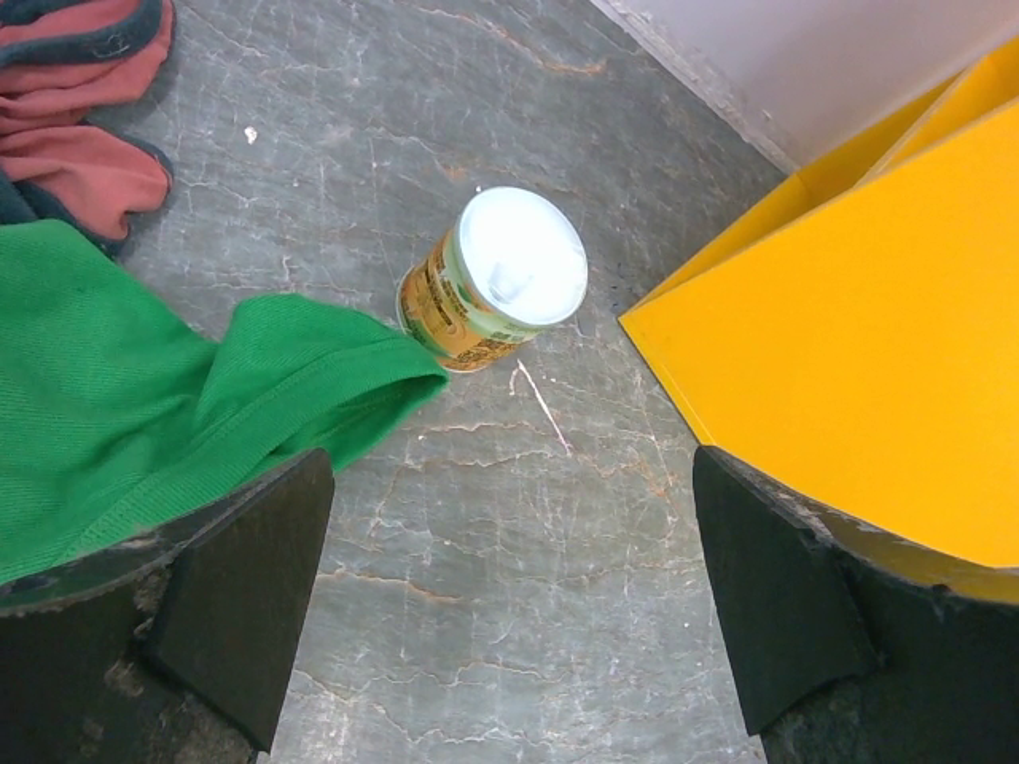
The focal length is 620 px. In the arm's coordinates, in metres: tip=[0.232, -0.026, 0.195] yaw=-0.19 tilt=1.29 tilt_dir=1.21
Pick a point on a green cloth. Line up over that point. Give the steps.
Green cloth: at (136, 420)
Going straight down, the gripper lands at: (308, 539)
Offset right in the picture ≈ -0.081 m
Offset up in the picture ≈ 0.038 m
Picture right, in the arm's axes = (cos(yaw), sin(yaw)) = (cos(-0.19), sin(-0.19)) = (0.982, -0.189)
Picture up, in the arm's axes = (-sin(yaw), cos(yaw)) = (0.189, 0.982)
Move = offset right × picture right + offset up × picture up = -0.081 × (0.982, -0.189) + 0.038 × (0.189, 0.982) = (-0.072, 0.053) m
New position = tip + move = (0.232, -0.026) + (-0.072, 0.053) = (0.160, 0.027) m
Length of the move = √((-0.072)² + 0.053²) = 0.089 m
Lined up to begin with (within 0.02 m)? 0.089 ≥ 0.02, so no
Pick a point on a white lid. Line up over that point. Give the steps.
White lid: at (521, 250)
Going straight down, the gripper lands at: (308, 539)
Offset right in the picture ≈ 0.067 m
Offset up in the picture ≈ 0.136 m
Picture right, in the arm's axes = (cos(yaw), sin(yaw)) = (cos(-0.19), sin(-0.19)) = (0.982, -0.189)
Picture up, in the arm's axes = (-sin(yaw), cos(yaw)) = (0.189, 0.982)
Move = offset right × picture right + offset up × picture up = 0.067 × (0.982, -0.189) + 0.136 × (0.189, 0.982) = (0.091, 0.121) m
New position = tip + move = (0.232, -0.026) + (0.091, 0.121) = (0.323, 0.095) m
Length of the move = √(0.091² + 0.121²) = 0.151 m
Lined up to begin with (within 0.02 m)? 0.151 ≥ 0.02, so no
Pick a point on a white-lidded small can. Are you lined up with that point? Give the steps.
White-lidded small can: at (503, 277)
Going straight down, the gripper lands at: (308, 539)
Offset right in the picture ≈ 0.060 m
Offset up in the picture ≈ 0.119 m
Picture right, in the arm's axes = (cos(yaw), sin(yaw)) = (cos(-0.19), sin(-0.19)) = (0.982, -0.189)
Picture up, in the arm's axes = (-sin(yaw), cos(yaw)) = (0.189, 0.982)
Move = offset right × picture right + offset up × picture up = 0.060 × (0.982, -0.189) + 0.119 × (0.189, 0.982) = (0.081, 0.106) m
New position = tip + move = (0.232, -0.026) + (0.081, 0.106) = (0.313, 0.080) m
Length of the move = √(0.081² + 0.106²) = 0.133 m
Lined up (within 0.02 m)? 0.133 ≥ 0.02, so no
